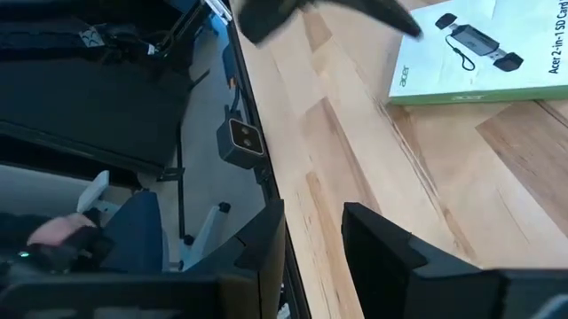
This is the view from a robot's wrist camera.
Q1. What is the depth value of point (32, 282)?
A1. 3.4 centimeters.

Q2. What is the depth value of point (26, 124)?
A2. 165.8 centimeters.

Q3. What is the depth value of point (443, 107)?
A3. 22.3 centimeters.

Q4. What is the depth value of point (153, 221)?
A4. 124.9 centimeters.

Q5. What is the depth value of point (96, 203)?
A5. 140.0 centimeters.

Q6. What is the depth value of point (512, 219)?
A6. 17.4 centimeters.

Q7. Guess how far point (404, 180) is from the lens.
A7. 22.6 centimeters.

